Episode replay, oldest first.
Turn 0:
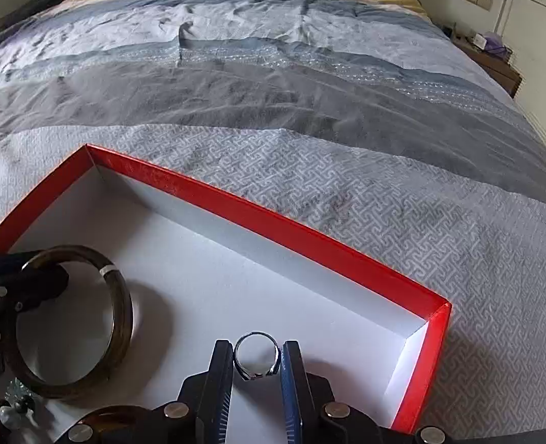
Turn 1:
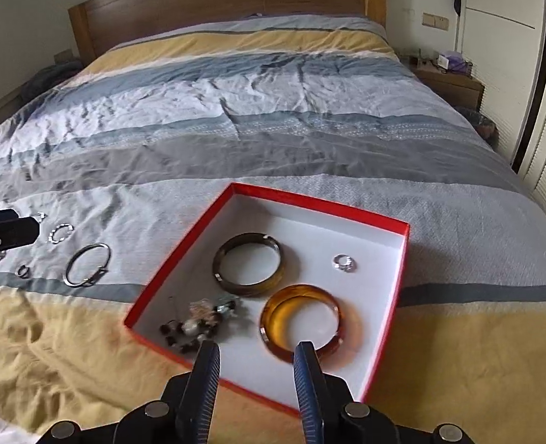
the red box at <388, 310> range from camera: 9.8 inches
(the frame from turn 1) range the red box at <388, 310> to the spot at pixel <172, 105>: 27.8 inches
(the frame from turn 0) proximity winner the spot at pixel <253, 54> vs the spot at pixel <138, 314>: the spot at pixel <138, 314>
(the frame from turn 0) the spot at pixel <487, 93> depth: 14.6 inches
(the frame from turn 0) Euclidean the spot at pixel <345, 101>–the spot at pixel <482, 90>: 11.7 inches
